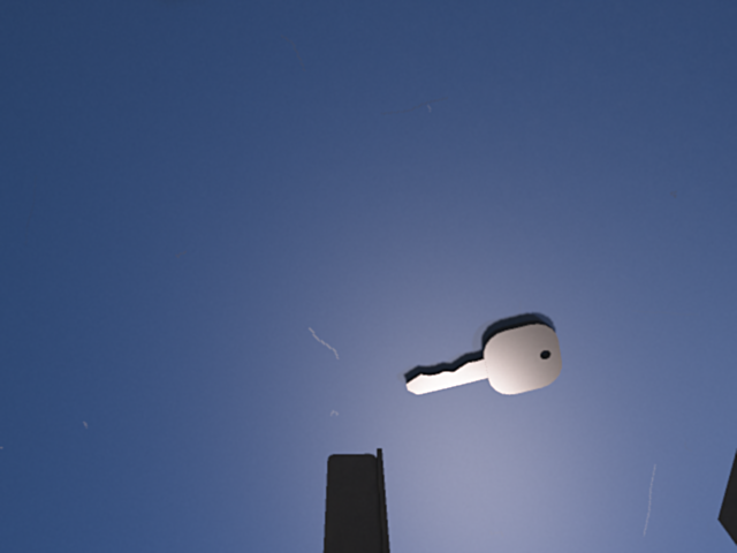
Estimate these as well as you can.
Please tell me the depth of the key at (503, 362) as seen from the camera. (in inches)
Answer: About 9.3 inches.
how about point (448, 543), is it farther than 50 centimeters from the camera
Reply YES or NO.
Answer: NO.
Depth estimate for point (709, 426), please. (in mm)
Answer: About 257 millimeters.
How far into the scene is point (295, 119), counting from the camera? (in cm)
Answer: About 20.3 centimeters.
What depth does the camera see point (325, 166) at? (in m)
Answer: About 0.209 meters.
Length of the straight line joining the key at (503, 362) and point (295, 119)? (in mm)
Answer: About 112 millimeters.
